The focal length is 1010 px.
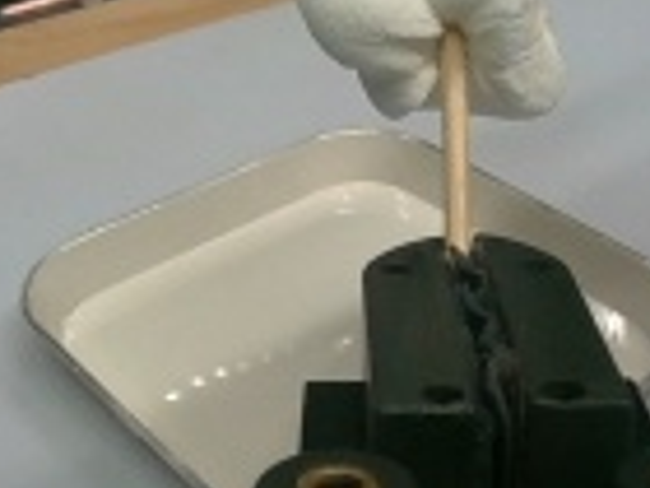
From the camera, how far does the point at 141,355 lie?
28.8 cm

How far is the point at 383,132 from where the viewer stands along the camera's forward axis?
0.359 meters

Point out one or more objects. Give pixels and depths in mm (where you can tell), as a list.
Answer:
- shallow white tray (146, 281): 315 mm
- marshmallow (429, 16)

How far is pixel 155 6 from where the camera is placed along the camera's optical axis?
1.753 feet

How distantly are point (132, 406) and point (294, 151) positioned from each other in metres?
0.115

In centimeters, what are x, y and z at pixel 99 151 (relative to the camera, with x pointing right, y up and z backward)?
(-8.4, 3.4, -38.4)

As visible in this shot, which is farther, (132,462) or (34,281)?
(34,281)

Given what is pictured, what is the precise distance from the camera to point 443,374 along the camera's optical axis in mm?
83

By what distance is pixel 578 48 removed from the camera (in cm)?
45.9

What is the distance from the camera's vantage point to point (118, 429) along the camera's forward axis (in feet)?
0.873

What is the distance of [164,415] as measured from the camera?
26.8 cm

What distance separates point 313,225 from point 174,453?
12.3 cm

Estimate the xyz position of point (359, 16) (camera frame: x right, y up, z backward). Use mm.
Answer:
(5, 29, -131)

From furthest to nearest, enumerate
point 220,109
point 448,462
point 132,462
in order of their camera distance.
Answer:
point 220,109 → point 132,462 → point 448,462

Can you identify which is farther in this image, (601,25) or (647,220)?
(601,25)

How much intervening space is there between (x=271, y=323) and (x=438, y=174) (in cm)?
8.7

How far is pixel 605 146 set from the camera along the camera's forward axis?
0.387 metres

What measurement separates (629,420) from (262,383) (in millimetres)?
206
